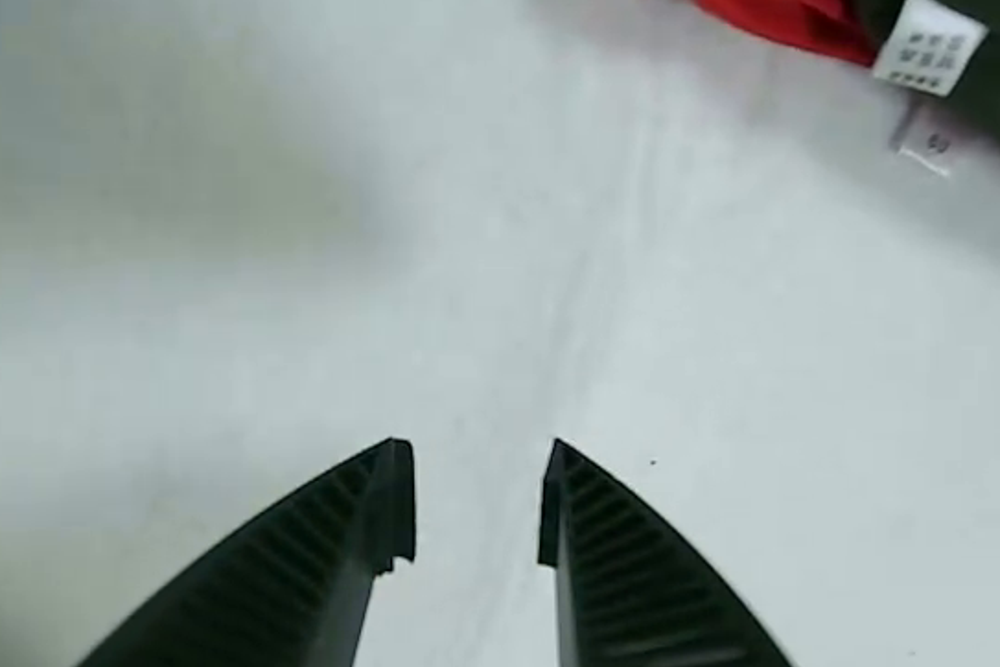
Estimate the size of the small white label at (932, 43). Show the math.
Actual span ≈ 1.3 cm
Edges: (910, 87), (950, 10)
Span in the image = √((950 - 910)² + (87 - 10)²) = 87 px
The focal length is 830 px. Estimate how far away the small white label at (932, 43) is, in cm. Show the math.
Depth = focal length · actual span / span in the image = 830 · 1.3 / 87 = 12.4 cm
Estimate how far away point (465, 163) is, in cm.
16.2
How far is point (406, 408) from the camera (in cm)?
17.4
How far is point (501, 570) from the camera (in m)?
0.19
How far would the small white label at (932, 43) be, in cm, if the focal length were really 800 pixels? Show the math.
Depth = focal length · actual span / span in the image = 800 · 1.3 / 87 = 12.0 cm
